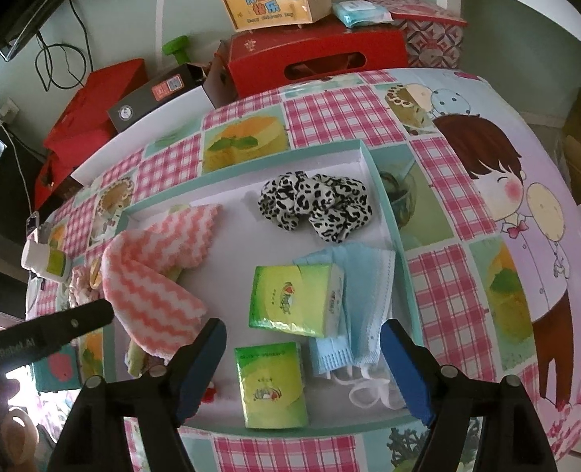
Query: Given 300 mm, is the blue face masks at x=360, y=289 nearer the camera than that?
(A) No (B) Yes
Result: B
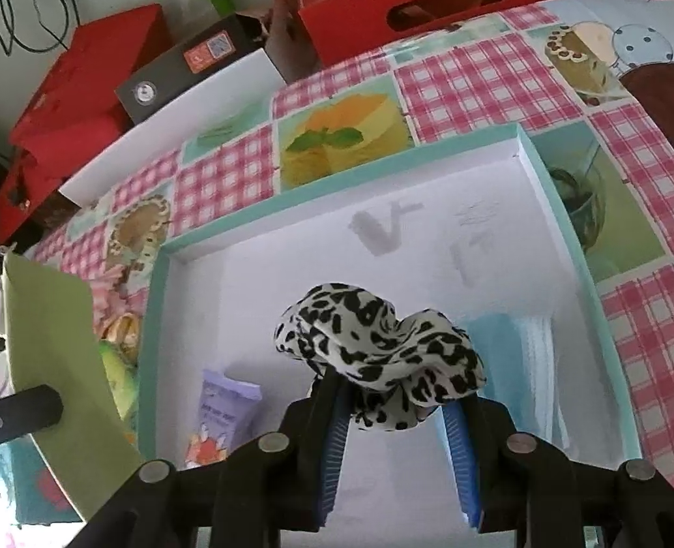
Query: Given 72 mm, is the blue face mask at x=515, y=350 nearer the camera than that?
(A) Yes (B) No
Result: B
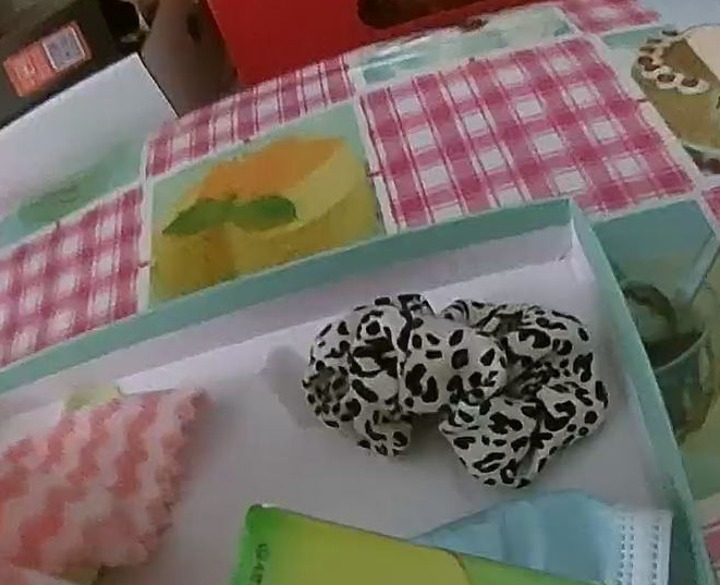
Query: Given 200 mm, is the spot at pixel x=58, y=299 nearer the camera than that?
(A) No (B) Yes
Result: A
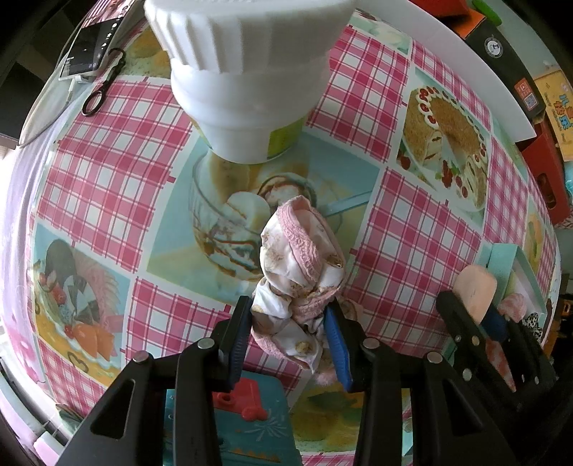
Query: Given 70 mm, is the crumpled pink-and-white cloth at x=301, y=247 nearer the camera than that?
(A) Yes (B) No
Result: B
